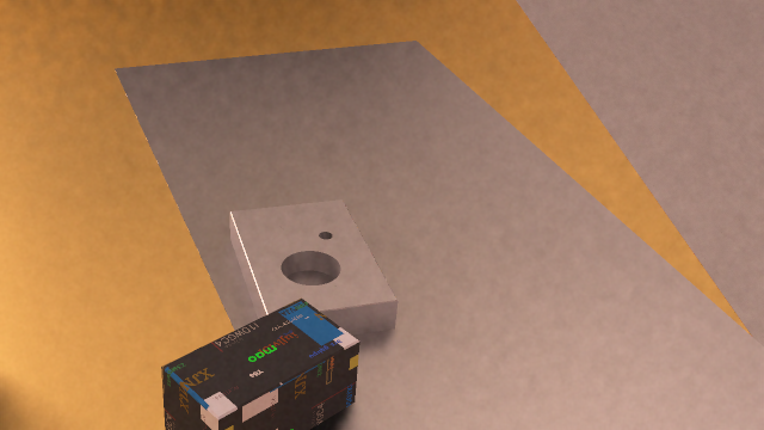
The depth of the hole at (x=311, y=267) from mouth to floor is 0.5 inches.
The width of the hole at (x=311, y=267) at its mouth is 1.2 inches.
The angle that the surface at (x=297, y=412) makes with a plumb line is 0°.
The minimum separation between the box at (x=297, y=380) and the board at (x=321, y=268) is 0.4 inches.
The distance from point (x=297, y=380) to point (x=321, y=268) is 4.8 inches.
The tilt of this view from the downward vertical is 58°.
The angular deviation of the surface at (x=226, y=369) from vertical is 90°.
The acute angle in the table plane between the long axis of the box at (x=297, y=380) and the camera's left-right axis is 44°.
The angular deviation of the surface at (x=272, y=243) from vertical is 90°.
